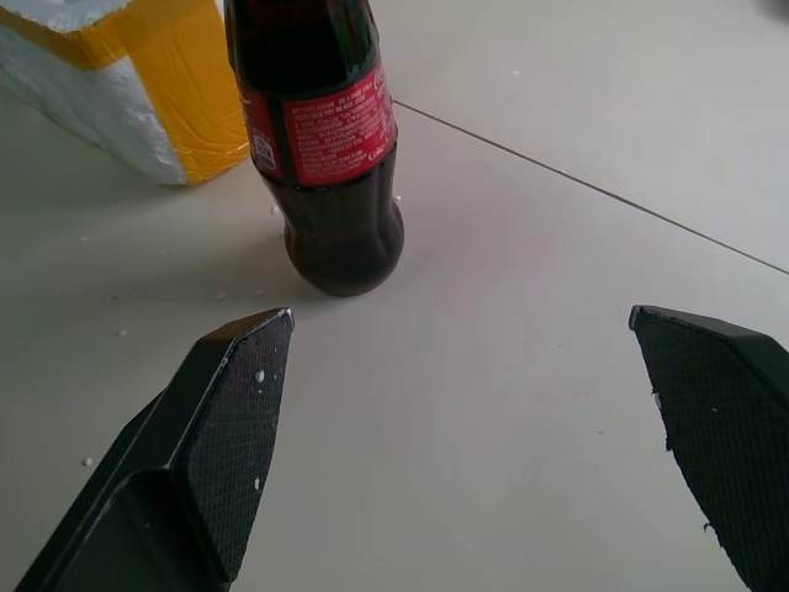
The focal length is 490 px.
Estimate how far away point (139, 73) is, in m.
0.204
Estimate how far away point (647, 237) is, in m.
0.245
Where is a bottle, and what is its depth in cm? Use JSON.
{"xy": [305, 58], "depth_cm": 14.1}
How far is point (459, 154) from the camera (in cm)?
28.0
